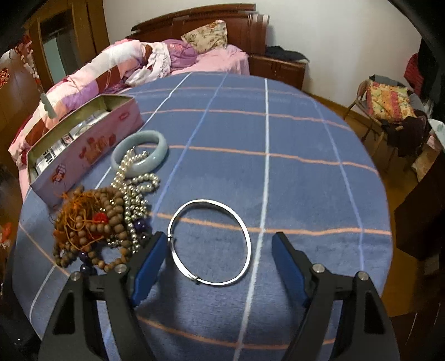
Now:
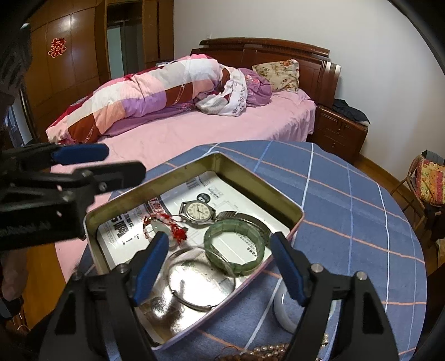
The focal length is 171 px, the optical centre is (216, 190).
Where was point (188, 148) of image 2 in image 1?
hidden
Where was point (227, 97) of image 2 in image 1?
[150, 68]
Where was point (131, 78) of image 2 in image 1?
[67, 79]
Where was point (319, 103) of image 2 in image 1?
[251, 52]
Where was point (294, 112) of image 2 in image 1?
[221, 64]
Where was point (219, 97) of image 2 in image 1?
[143, 70]
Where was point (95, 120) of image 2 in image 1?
[44, 123]
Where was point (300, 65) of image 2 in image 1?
[227, 24]
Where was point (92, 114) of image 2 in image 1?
[41, 119]
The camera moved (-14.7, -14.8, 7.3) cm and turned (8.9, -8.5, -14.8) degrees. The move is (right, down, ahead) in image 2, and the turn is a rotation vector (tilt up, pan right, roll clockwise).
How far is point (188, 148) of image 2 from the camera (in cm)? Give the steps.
Match in image 1: hidden, so can't triangulate
Depth by eye ≈ 60.4 cm
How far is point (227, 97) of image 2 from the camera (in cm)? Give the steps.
Match in image 1: (150, 68)
Lens distortion: too large to triangulate
Depth by eye ≈ 85.0 cm
